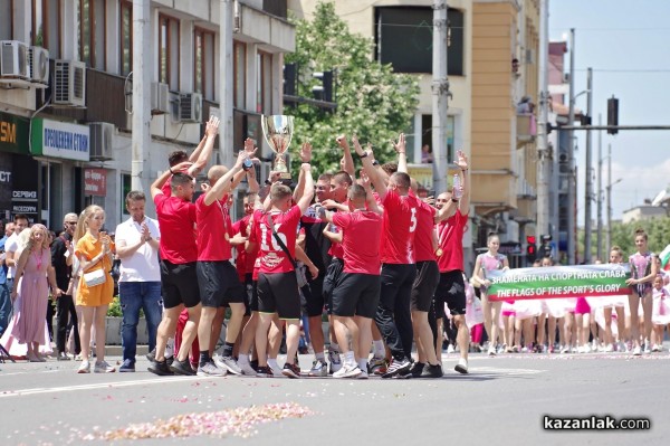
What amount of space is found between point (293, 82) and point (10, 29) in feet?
59.7

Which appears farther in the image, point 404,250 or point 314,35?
point 314,35

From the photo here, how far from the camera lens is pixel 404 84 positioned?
54.7 meters

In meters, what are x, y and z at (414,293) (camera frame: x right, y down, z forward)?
(0.78, 0.69, 18.84)

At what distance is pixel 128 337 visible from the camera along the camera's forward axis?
1934cm

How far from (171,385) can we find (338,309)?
7.69ft

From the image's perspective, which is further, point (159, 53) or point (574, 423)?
point (159, 53)

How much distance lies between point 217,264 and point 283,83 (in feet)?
106

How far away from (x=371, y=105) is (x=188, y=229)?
35.5m

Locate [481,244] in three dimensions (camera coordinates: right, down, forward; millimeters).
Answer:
(5305, 766, 69562)

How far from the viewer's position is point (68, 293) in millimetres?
25125

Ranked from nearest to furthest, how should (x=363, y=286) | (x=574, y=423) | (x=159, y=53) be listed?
(x=574, y=423), (x=363, y=286), (x=159, y=53)

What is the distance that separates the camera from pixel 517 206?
77500 mm

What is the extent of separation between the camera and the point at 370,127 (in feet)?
172

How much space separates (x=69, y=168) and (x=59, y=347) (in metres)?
11.4

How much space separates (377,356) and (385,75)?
3477cm

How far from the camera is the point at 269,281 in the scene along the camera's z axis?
1825cm

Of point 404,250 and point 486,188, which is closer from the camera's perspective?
point 404,250

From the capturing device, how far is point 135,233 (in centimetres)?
1944

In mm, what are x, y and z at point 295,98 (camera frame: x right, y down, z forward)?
(-972, -3039, 47219)

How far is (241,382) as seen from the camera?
17172mm

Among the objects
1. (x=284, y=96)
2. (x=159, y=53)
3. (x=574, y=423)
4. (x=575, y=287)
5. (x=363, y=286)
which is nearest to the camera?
(x=574, y=423)

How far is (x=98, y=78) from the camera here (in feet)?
118
